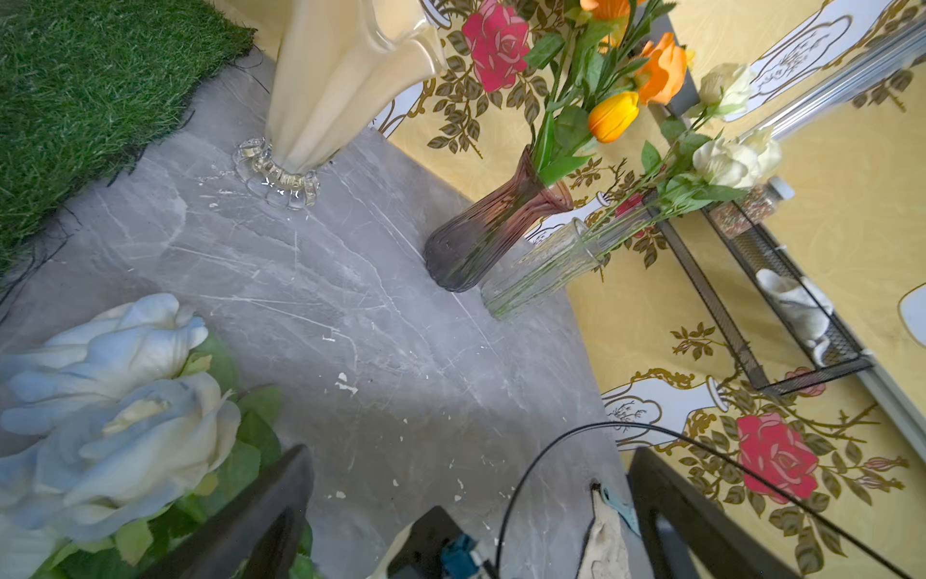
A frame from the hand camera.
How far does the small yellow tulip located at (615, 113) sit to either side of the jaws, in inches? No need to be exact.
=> right by 5 in
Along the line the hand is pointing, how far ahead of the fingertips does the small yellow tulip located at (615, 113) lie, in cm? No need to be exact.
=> 27 cm
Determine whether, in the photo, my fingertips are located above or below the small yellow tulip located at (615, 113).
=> below
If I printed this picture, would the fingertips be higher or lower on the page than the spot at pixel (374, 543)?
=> higher
